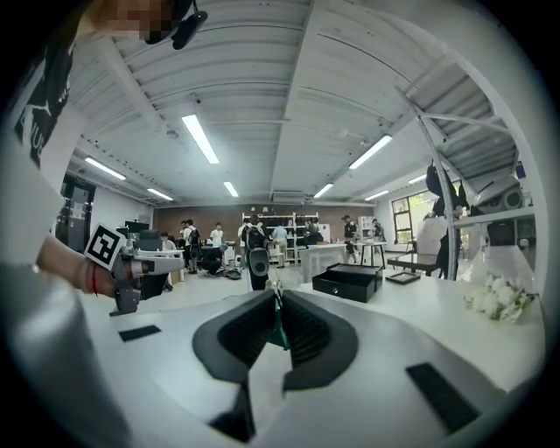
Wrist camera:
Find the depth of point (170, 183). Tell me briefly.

About 3.66 m from the camera.

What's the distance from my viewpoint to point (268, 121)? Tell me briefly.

Maybe 1.68 m.

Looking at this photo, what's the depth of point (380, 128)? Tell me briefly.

1.88 m from the camera.

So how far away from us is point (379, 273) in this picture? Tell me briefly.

Somewhere near 0.48 m.

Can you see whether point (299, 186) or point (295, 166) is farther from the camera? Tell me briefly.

Probably point (299, 186).

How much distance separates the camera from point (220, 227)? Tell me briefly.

Depth: 4.43 m.

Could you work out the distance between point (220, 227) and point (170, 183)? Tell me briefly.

2.40 m

